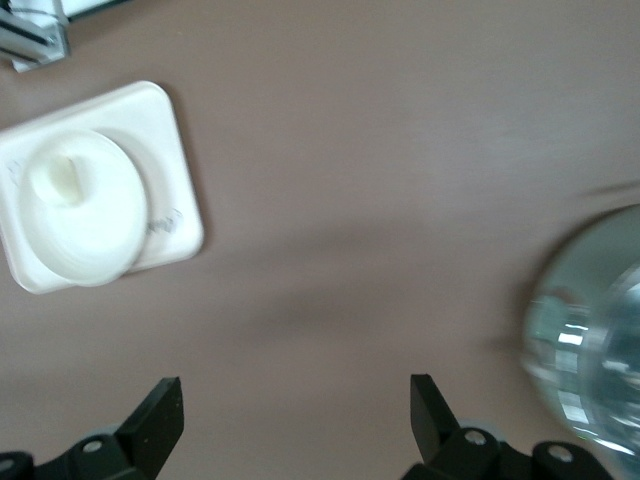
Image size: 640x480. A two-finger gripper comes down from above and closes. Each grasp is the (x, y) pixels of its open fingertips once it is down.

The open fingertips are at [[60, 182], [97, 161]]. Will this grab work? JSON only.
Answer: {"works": false, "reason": "finger_hits_object"}

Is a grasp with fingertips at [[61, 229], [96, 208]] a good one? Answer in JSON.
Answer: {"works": false, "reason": "misses"}

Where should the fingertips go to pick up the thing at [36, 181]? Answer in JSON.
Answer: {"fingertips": [[52, 152], [68, 213]]}

